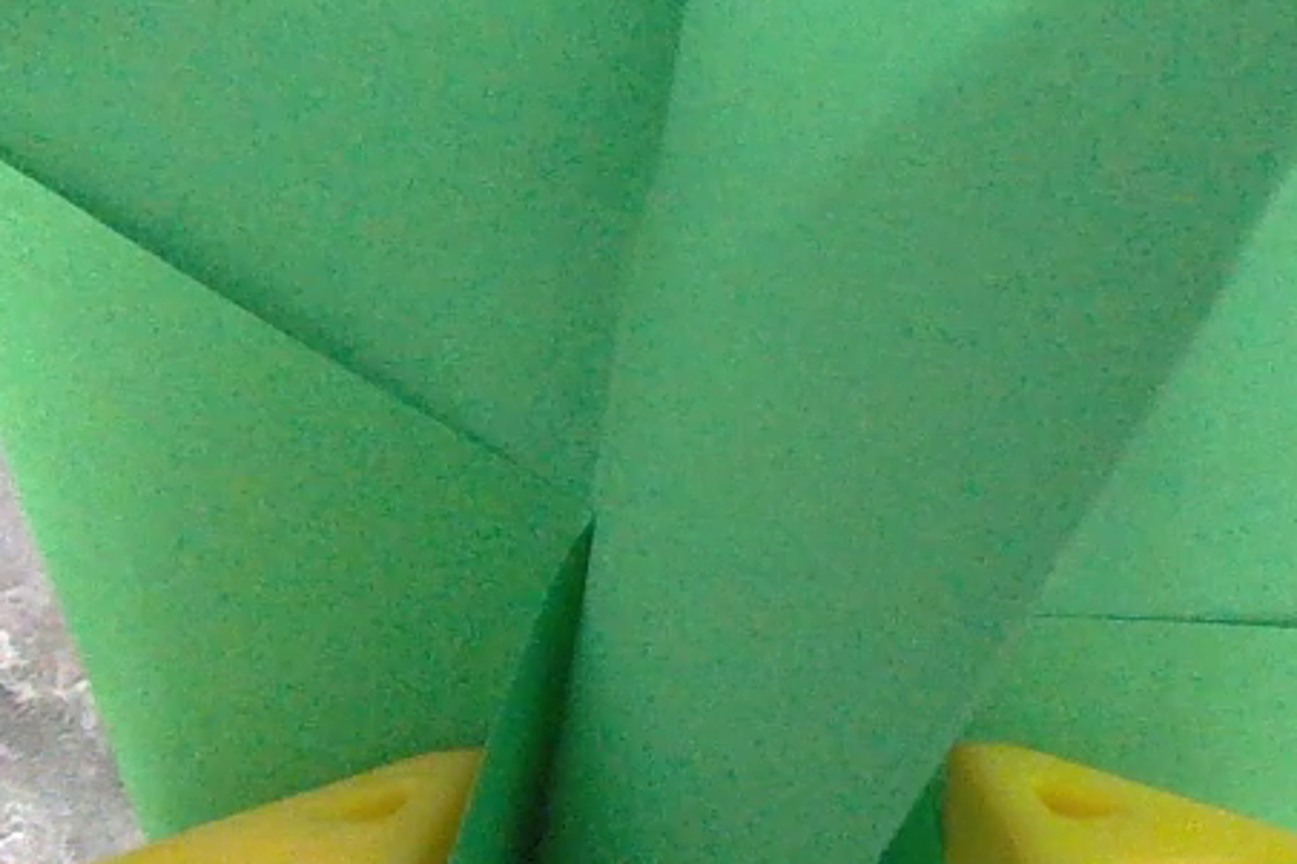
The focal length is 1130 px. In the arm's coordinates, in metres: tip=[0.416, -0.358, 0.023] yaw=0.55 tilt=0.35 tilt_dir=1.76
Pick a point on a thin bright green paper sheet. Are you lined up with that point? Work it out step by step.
Thin bright green paper sheet: pixel (1068, 348)
Spot straight below the gripper: (718, 810)
Gap right in the picture ≈ 0.020 m
Gap up in the picture ≈ 0.040 m
Picture right, in the arm's axes = (cos(yaw), sin(yaw)) = (cos(0.55), sin(0.55)) = (0.853, 0.523)
Picture up, in the arm's axes = (-sin(yaw), cos(yaw)) = (-0.523, 0.853)
Move = gap right * picture right + gap up * picture up = 0.020 * (0.853, 0.523) + 0.040 * (-0.523, 0.853) = (-0.004, 0.045) m
New position = tip + move = (0.416, -0.358) + (-0.004, 0.045) = (0.412, -0.313) m
Length of the move = sqrt((-0.004)^2 + 0.045^2) = 0.045 m
Lined up (within 0.02 m)? 0.045 >= 0.02, so no
